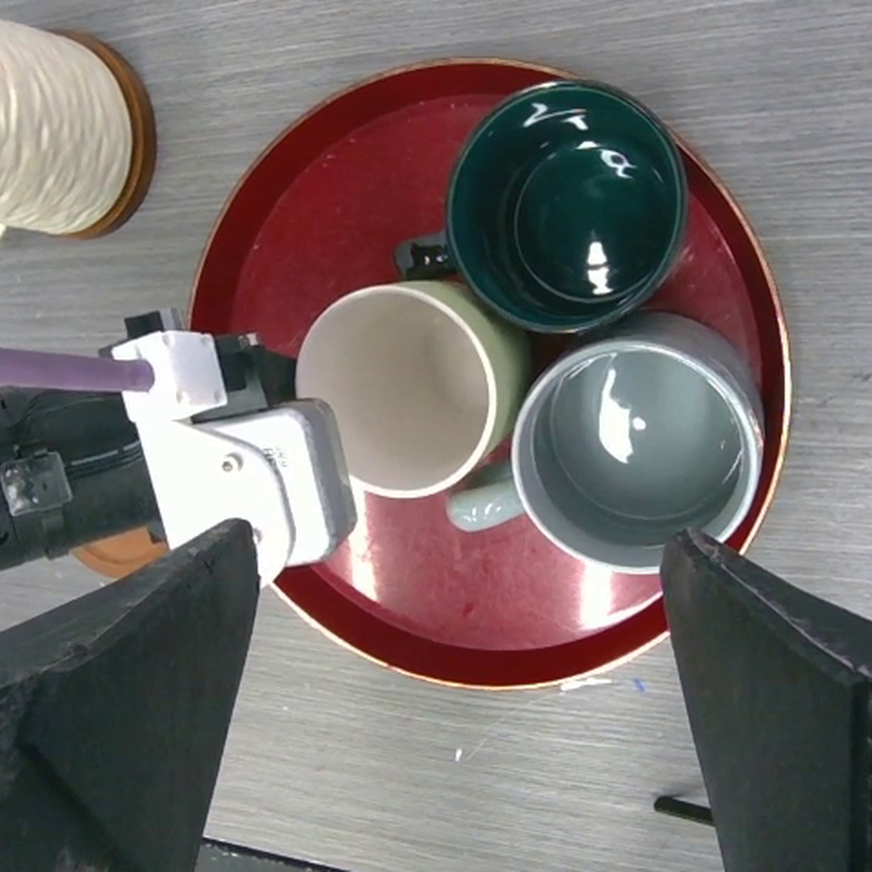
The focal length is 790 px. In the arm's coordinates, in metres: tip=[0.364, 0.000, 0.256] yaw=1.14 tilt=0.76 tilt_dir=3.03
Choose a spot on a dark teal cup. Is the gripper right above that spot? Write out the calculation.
Dark teal cup: pixel (565, 195)
Going straight down, the gripper lands at: (608, 409)
Offset right in the image ≈ -0.021 m
Offset up in the image ≈ 0.097 m
Image right, in the arm's axes = (cos(yaw), sin(yaw)) = (cos(1.14), sin(1.14)) = (0.418, 0.909)
Image up, in the arm's axes = (-sin(yaw), cos(yaw)) = (-0.909, 0.418)
Move = offset right · image right + offset up · image up = -0.021 · (0.418, 0.909) + 0.097 · (-0.909, 0.418) = (-0.097, 0.021) m
Target = tip + move = (0.364, 0.000) + (-0.097, 0.021) = (0.267, 0.021) m
Distance to move = √((-0.097)² + 0.021²) = 0.099 m
Lined up (within 0.02 m)? 0.099 ≥ 0.02, so no
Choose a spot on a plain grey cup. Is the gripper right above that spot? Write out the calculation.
Plain grey cup: pixel (634, 449)
Going straight down, the gripper lands at: (608, 409)
Offset right in the image ≈ 0.012 m
Offset up in the image ≈ -0.019 m
Image right, in the arm's axes = (cos(yaw), sin(yaw)) = (cos(1.14), sin(1.14)) = (0.418, 0.909)
Image up, in the arm's axes = (-sin(yaw), cos(yaw)) = (-0.909, 0.418)
Move = offset right · image right + offset up · image up = 0.012 · (0.418, 0.909) + (-0.019) · (-0.909, 0.418) = (0.022, 0.003) m
Target = tip + move = (0.364, 0.000) + (0.022, 0.003) = (0.386, 0.003) m
Distance to move = √(0.022² + 0.003²) = 0.022 m
Lined up (within 0.02 m)? 0.022 ≥ 0.02, so no
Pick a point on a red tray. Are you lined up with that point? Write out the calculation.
Red tray: pixel (475, 609)
Going straight down, the gripper lands at: (608, 409)
Offset right in the image ≈ -0.071 m
Offset up in the image ≈ -0.112 m
Image right, in the arm's axes = (cos(yaw), sin(yaw)) = (cos(1.14), sin(1.14)) = (0.418, 0.909)
Image up, in the arm's axes = (-sin(yaw), cos(yaw)) = (-0.909, 0.418)
Move = offset right · image right + offset up · image up = -0.071 · (0.418, 0.909) + (-0.112) · (-0.909, 0.418) = (0.072, -0.111) m
Target = tip + move = (0.364, 0.000) + (0.072, -0.111) = (0.436, -0.111) m
Distance to move = √(0.072² + (-0.111)²) = 0.132 m
Lined up (within 0.02 m)? 0.132 ≥ 0.02, so no
